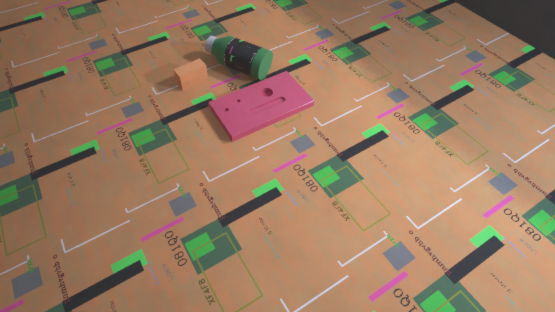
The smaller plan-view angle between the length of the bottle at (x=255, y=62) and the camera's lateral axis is 28 deg.
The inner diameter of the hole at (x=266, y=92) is 20 millimetres.
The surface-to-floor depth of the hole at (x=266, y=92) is 9 millimetres.
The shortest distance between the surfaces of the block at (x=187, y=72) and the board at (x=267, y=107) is 59 millimetres.
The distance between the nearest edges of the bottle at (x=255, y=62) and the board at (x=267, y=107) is 6 millimetres.
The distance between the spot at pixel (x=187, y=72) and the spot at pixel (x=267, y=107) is 146 millimetres.
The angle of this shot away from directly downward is 35 deg.
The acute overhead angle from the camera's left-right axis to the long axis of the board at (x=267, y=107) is 32 deg.
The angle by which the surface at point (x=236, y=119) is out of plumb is 90 deg.
